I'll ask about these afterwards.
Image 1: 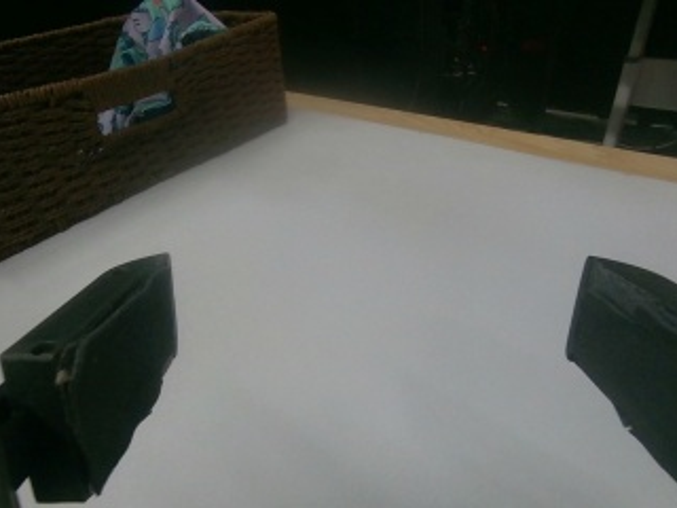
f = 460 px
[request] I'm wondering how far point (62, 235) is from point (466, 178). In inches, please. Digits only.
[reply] 14
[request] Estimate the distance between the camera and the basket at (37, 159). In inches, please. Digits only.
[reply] 14
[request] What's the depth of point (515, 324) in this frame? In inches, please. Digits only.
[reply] 10
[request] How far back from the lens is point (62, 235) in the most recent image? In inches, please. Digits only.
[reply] 15
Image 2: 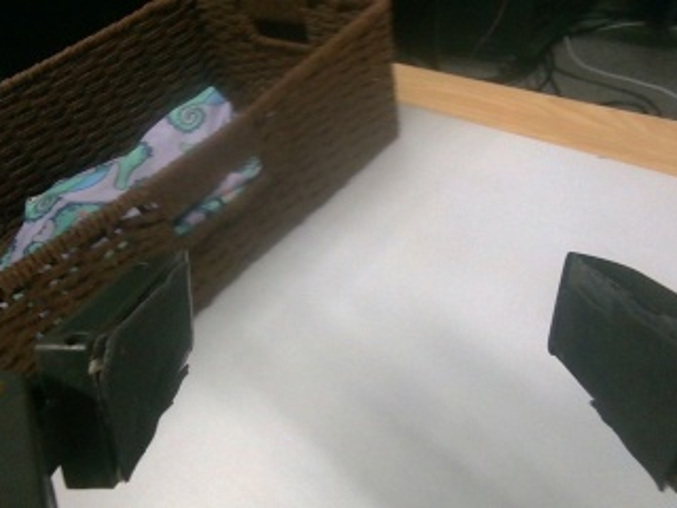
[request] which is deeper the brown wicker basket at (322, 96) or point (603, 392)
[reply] brown wicker basket at (322, 96)
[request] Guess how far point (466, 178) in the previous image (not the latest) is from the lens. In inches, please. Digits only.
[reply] 16
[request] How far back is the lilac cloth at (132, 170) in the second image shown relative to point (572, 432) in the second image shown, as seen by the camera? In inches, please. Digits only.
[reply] 7
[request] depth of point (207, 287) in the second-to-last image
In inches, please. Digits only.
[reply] 12
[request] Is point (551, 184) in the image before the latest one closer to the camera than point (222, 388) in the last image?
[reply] no
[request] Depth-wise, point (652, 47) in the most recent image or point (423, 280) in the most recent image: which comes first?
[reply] point (423, 280) in the most recent image
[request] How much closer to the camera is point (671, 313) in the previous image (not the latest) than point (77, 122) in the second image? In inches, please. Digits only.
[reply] 15
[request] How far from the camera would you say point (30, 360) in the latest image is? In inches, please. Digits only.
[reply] 10
